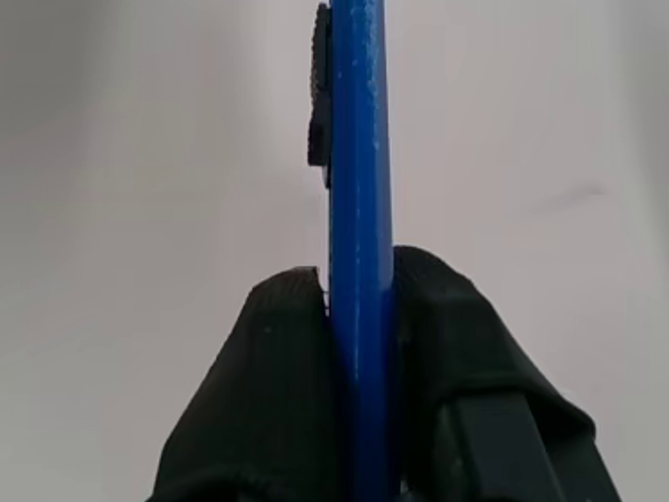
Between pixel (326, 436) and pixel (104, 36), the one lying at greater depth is pixel (104, 36).
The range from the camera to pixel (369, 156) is 0.08 m.
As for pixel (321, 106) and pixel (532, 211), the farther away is pixel (532, 211).
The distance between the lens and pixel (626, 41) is 0.20 m.
